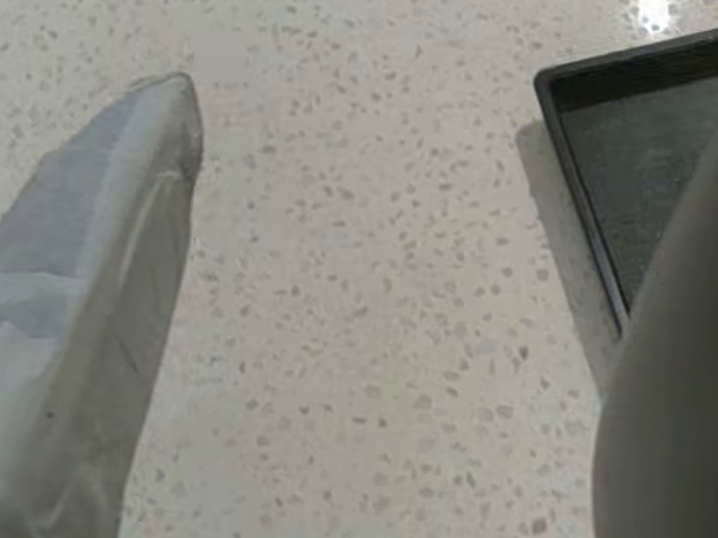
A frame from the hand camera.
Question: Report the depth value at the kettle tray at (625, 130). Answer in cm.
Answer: 30.8

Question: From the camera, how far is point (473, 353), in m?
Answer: 0.291

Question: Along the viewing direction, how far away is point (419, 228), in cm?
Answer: 31.2

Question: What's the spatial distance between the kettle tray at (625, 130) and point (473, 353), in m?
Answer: 0.082

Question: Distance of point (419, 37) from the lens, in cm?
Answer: 34.4

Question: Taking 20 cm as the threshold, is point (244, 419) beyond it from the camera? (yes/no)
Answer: Yes.

